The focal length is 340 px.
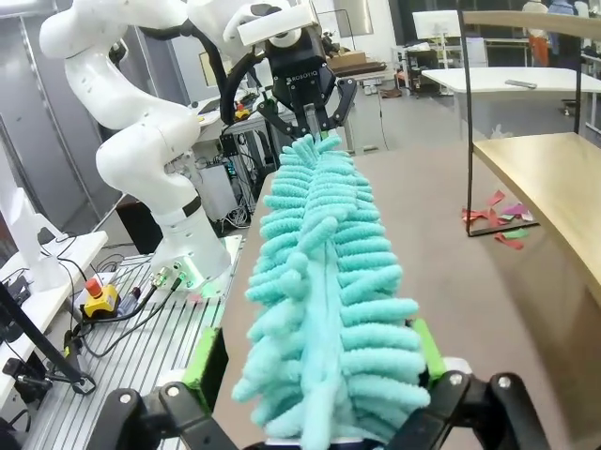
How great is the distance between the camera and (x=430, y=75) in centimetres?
160.2

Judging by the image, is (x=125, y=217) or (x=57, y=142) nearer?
(x=125, y=217)

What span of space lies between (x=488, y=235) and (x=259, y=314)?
1.253 ft

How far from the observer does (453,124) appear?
3357 mm

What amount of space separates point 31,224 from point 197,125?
20.66 inches

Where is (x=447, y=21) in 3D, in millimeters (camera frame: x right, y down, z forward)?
(2309, -3343, 4220)

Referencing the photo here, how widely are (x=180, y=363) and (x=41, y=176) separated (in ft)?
9.62

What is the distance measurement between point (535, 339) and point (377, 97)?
4.94 metres

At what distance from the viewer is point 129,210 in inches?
83.14

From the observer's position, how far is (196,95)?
17.320ft

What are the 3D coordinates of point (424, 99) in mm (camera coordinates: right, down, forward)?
(1788, -1924, 4385)

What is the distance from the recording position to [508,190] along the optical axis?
1.898 ft

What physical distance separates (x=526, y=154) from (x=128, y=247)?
2866 millimetres

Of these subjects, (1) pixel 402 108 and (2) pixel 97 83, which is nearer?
(2) pixel 97 83

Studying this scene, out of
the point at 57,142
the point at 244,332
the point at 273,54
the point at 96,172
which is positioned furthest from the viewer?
the point at 96,172

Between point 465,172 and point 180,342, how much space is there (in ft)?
2.31

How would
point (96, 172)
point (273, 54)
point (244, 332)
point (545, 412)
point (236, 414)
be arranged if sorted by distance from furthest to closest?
1. point (96, 172)
2. point (244, 332)
3. point (273, 54)
4. point (236, 414)
5. point (545, 412)

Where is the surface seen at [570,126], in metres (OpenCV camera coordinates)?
(2.634, -1.049, 2.420)

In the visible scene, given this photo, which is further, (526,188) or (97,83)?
(97,83)

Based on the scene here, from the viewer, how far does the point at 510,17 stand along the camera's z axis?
0.717 ft

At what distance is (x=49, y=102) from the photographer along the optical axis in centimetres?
246.2

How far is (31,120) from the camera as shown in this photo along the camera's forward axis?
2257mm

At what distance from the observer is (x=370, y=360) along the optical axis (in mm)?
96
